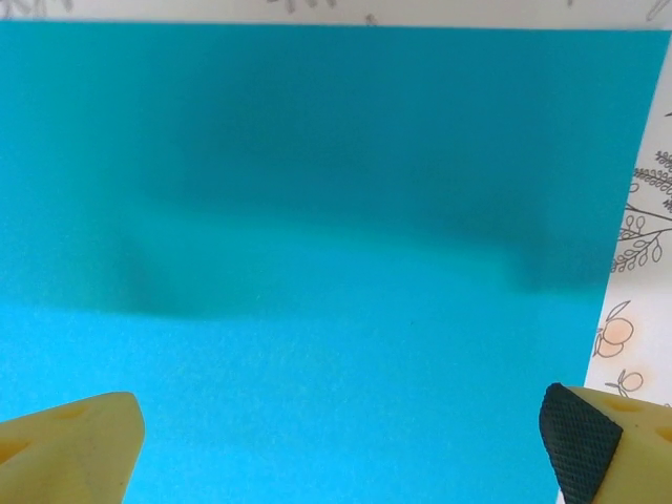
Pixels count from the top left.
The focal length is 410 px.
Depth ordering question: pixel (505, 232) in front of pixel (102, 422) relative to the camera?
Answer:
no
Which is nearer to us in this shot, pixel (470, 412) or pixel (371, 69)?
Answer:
It's pixel (371, 69).
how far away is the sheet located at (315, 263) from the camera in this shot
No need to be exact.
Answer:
0.11 meters or so.
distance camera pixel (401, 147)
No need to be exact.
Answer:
About 0.10 meters.
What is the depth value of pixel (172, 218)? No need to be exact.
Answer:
About 0.11 meters from the camera.
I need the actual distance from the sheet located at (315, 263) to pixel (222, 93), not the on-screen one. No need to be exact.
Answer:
Around 0.05 meters.
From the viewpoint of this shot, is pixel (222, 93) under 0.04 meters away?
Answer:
no
